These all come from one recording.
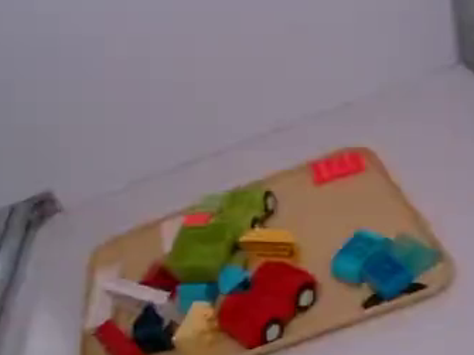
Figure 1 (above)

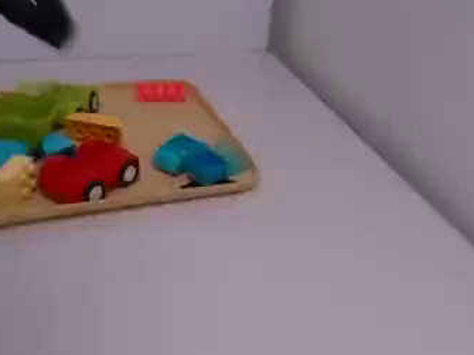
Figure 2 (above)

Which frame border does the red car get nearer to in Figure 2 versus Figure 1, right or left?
left
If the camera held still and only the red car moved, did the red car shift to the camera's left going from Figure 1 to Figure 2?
yes
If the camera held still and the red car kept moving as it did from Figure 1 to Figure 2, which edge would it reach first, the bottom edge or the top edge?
the top edge
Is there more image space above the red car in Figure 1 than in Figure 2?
yes
